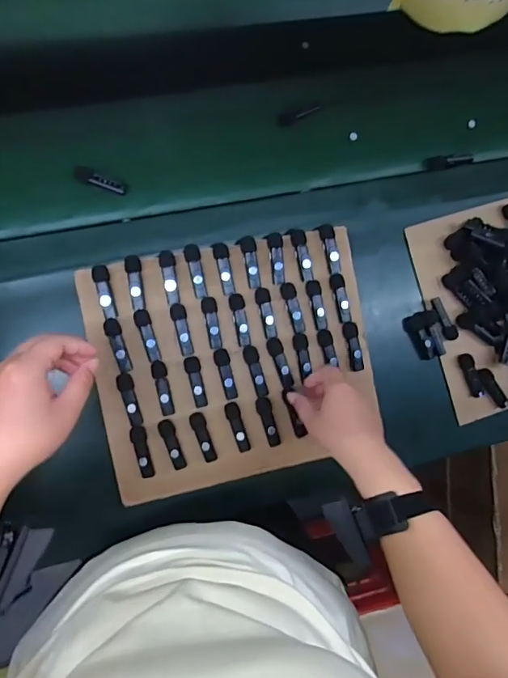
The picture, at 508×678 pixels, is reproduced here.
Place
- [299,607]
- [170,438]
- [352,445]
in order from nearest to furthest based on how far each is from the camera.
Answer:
[299,607], [352,445], [170,438]

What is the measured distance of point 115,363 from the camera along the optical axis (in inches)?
21.82

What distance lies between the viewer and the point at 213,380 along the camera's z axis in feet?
1.875

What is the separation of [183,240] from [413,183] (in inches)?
13.23

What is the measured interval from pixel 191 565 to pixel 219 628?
0.113 m

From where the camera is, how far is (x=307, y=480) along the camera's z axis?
0.707m

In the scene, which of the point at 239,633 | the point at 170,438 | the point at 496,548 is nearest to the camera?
the point at 239,633

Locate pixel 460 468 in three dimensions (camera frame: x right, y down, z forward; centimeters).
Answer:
(38.0, 23.8, 84.0)

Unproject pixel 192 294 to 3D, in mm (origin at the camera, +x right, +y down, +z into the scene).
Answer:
(-76, -54, 565)

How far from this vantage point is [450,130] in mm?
664

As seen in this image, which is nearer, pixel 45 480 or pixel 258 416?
pixel 258 416

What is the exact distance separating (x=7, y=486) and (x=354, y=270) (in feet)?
1.520

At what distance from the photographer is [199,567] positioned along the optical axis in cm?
40.0

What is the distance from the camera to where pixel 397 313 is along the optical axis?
0.636m

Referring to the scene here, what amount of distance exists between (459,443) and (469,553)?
299 millimetres

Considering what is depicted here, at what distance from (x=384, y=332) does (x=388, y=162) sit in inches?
9.66

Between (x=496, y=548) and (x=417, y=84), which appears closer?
(x=417, y=84)

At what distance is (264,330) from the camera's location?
581 mm

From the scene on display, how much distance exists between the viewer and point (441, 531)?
396 mm

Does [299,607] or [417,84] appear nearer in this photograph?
[299,607]

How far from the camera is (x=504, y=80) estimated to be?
70.4 cm

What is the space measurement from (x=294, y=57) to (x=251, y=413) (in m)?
0.500

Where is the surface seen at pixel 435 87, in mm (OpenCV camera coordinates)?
(264, -366, 666)
